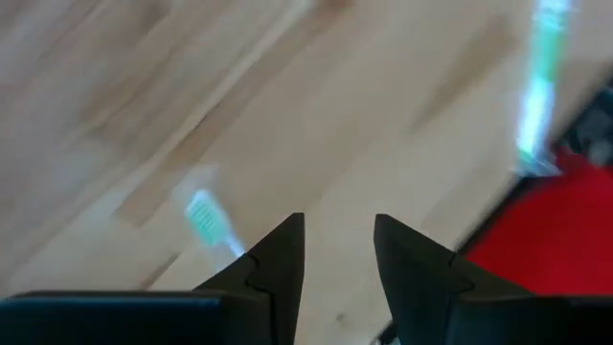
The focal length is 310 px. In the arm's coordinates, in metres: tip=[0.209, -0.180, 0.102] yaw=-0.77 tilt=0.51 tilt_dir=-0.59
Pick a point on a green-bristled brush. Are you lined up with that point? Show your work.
Green-bristled brush: at (209, 220)
Where the gripper would land: (252, 172)
Offset right in the picture ≈ -0.027 m
Offset up in the picture ≈ -0.026 m
Picture right, in the arm's axes = (cos(yaw), sin(yaw)) = (cos(-0.77), sin(-0.77)) = (0.718, -0.696)
Picture up, in the arm's axes = (-sin(yaw), cos(yaw)) = (0.696, 0.718)
Move = offset right * picture right + offset up * picture up = -0.027 * (0.718, -0.696) + (-0.026) * (0.696, 0.718) = (-0.037, 0.000) m
Target = tip + move = (0.209, -0.180) + (-0.037, 0.000) = (0.172, -0.180) m
Distance to move = sqrt((-0.037)^2 + 0.000^2) = 0.037 m
Lined up (within 0.02 m)? 0.037 >= 0.02, so no
